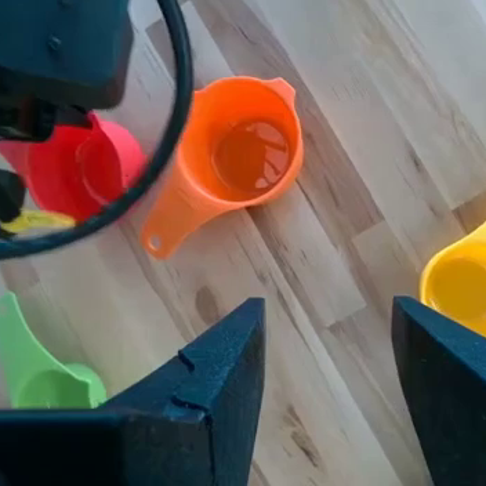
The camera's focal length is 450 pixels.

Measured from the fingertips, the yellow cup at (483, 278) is 247 mm away.
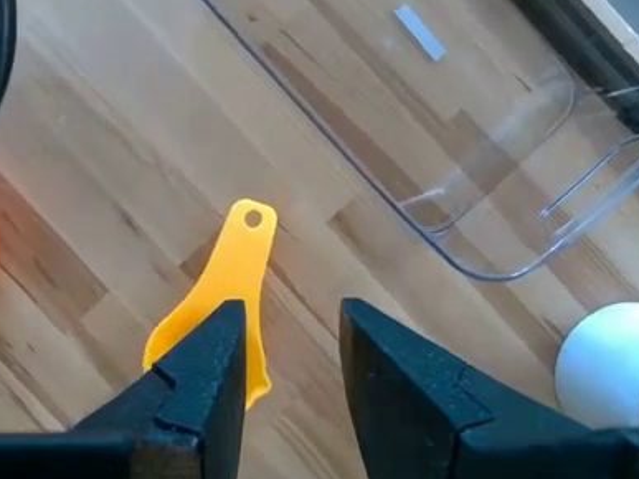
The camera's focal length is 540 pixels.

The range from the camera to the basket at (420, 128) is 345 mm.
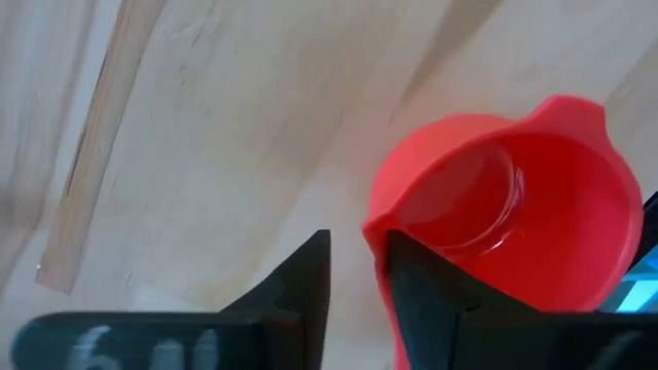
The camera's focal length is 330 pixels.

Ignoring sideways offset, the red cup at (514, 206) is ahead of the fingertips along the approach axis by 31 mm.
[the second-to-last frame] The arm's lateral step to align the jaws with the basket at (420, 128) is 100 mm right.
